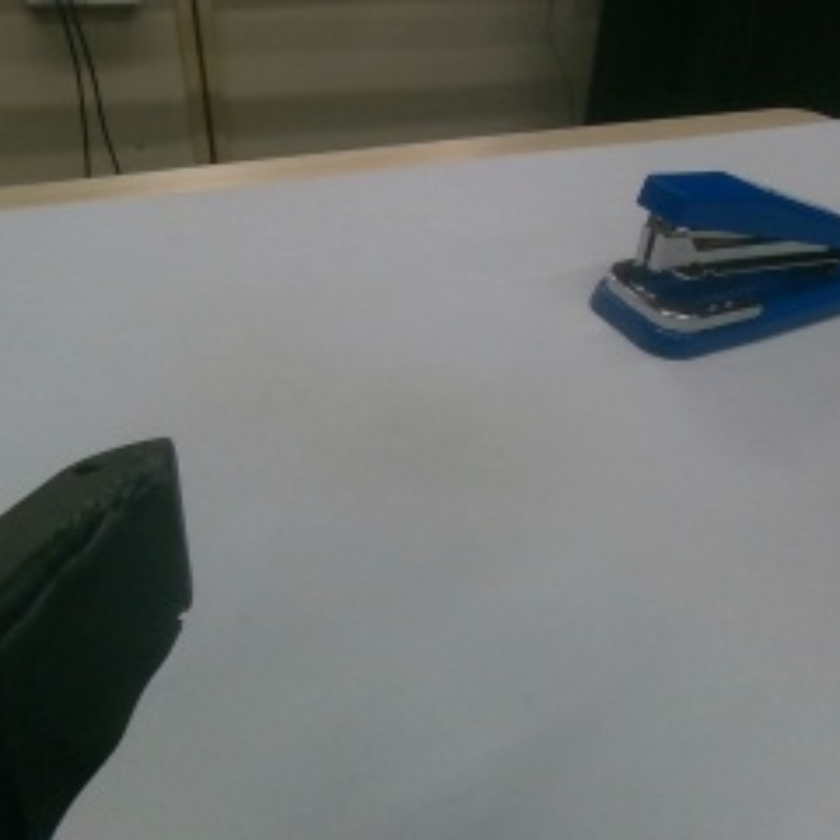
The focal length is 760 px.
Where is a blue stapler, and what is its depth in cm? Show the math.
Pixel: (743, 271)
Edges: (735, 176), (735, 344)
Size in pixels = 344 − 176 = 168 px
Real size ≈ 6.6 cm
Distance = focal length × real size ÷ size in pixels = 760 × 6.6 ÷ 168 = 29.9 cm
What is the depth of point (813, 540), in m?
0.22
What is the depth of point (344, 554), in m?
0.20
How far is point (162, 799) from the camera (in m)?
0.15
